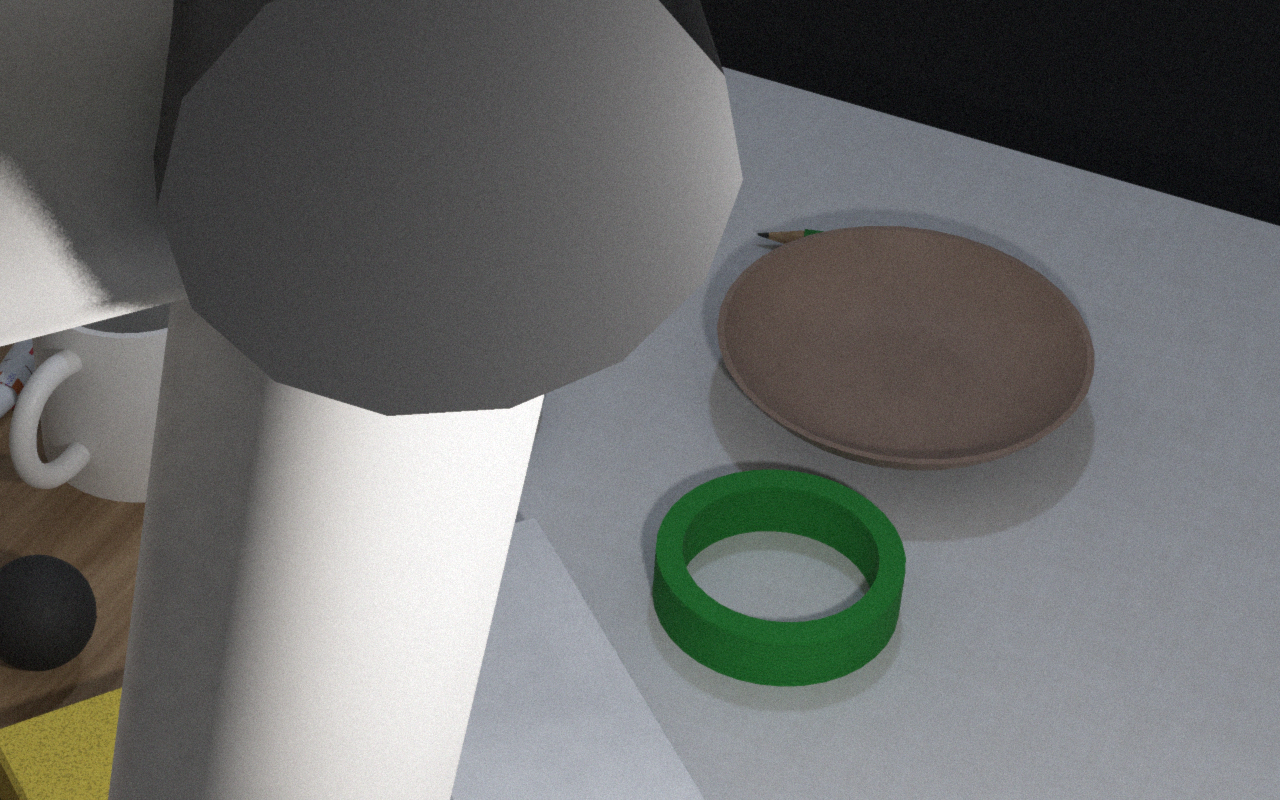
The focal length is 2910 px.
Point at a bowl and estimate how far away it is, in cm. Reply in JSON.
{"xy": [905, 347], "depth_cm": 125.1}
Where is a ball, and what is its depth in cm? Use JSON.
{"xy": [44, 612], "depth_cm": 105.2}
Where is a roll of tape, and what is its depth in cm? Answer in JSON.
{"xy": [767, 640], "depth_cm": 108.3}
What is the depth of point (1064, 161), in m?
1.561
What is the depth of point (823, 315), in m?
1.260
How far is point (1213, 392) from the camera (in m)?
1.245
